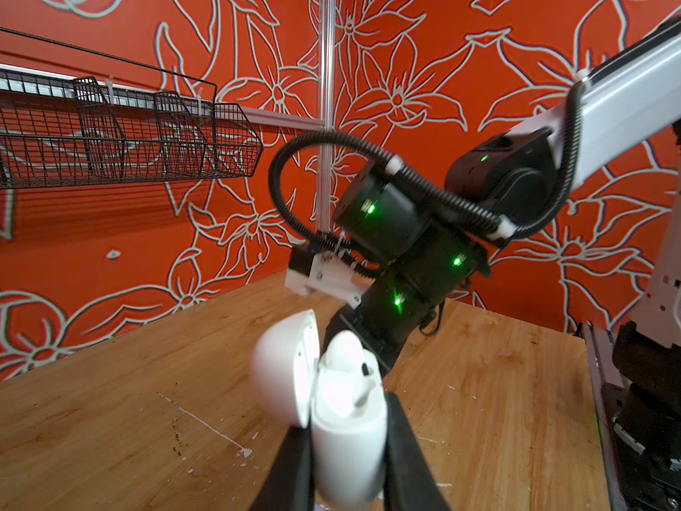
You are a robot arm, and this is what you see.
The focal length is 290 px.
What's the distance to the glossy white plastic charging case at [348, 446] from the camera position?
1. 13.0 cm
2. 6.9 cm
2.
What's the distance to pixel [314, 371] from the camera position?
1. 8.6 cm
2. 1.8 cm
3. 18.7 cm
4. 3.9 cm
1.
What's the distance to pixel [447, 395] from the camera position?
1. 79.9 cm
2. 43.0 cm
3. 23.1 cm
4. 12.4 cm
2.
